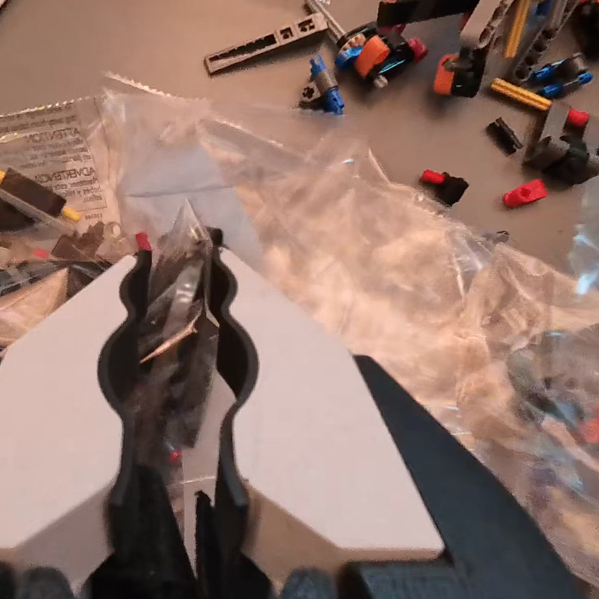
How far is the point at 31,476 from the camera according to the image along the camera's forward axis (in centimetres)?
6.4

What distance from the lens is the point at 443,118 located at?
0.801ft

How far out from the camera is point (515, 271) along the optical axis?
236 mm

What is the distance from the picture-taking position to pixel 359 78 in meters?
0.24

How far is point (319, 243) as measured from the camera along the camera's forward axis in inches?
8.30

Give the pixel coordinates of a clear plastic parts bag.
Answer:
(175, 332)

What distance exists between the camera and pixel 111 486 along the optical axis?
0.07 m

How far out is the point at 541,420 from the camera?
0.22 metres

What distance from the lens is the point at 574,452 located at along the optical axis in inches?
8.68
